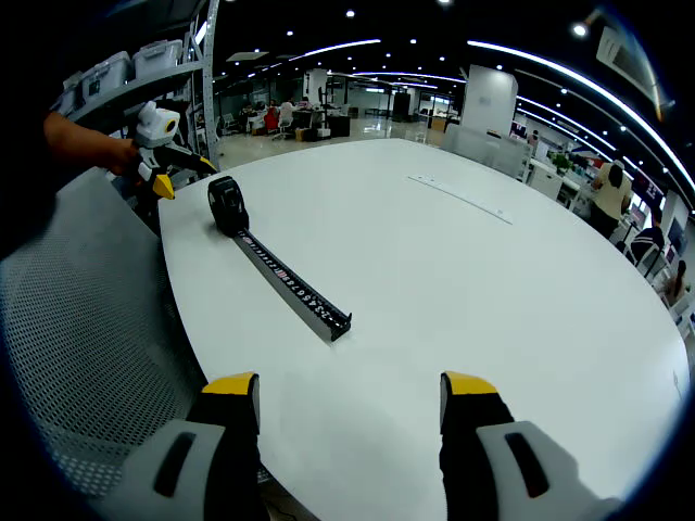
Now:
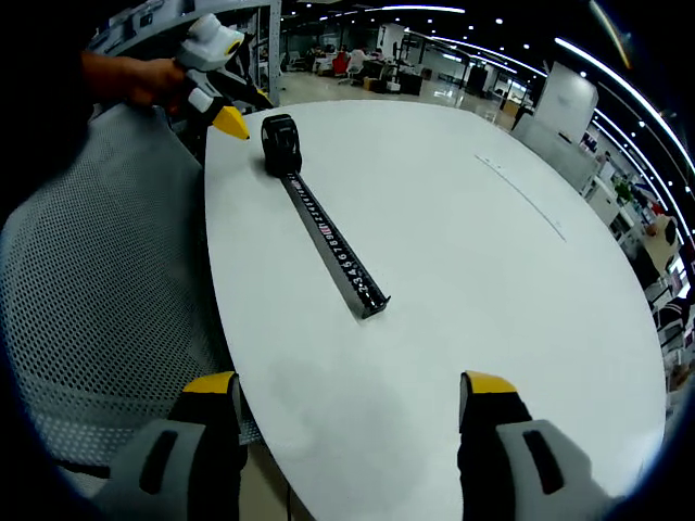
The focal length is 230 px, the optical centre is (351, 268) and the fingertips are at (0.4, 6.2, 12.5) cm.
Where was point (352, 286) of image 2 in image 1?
[315, 314]
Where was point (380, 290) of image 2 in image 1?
[341, 311]
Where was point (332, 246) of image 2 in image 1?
[290, 286]
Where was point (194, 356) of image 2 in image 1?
[179, 410]
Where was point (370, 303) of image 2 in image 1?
[335, 325]
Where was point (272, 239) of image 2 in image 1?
[234, 292]
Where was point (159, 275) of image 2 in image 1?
[136, 347]
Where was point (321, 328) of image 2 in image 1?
[296, 358]
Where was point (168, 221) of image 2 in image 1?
[139, 292]
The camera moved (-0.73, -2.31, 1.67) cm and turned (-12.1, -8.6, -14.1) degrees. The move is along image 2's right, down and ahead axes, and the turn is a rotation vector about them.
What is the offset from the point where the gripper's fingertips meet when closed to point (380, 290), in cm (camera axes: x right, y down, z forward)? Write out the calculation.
Same point in image 1: (341, 311)
Lens distortion: small
With the camera's turn undone = (341, 311) rotated by (12.1, 8.6, 14.1) degrees = (371, 263)
Shift in y = 263 − 290 = -27 px
Pixels from centre = 263 − 268 = -5 px
Depth = (focal length × move down − pixels from centre × move ahead) / shift = (230 × (-2.31) − (-5) × 1.67) / (-27) = (-531.3 − (-8.35)) / (-27) = -522.95 / (-27) = 19.4 cm
Right of the camera = (x − centre x) × depth / focal length = (380 − 351) × 19.4 / 230 = 2.4 cm
Down from the camera = (y − centre y) × depth / focal length = (290 − 268) × 19.4 / 230 = 1.9 cm
From the fingertips = (right, down, depth) − fingertips = (2.4, 1.9, 19.4) − (0.4, 6.2, 12.5) = (2.0, -4.3, 6.9) cm
Between the fingers? no
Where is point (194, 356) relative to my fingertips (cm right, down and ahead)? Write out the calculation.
Same point in image 1: (179, 410)
Lens distortion: too large to triangulate
Estimated depth ≈ 15.2 cm
Right of the camera ≈ -13.3 cm
Down from the camera ≈ 7.5 cm
From the fingertips = (right, down, depth) − fingertips = (-13.3, 7.5, 15.2) − (0.4, 6.2, 12.5) = (-13.7, 1.3, 2.7) cm
Between the fingers? no
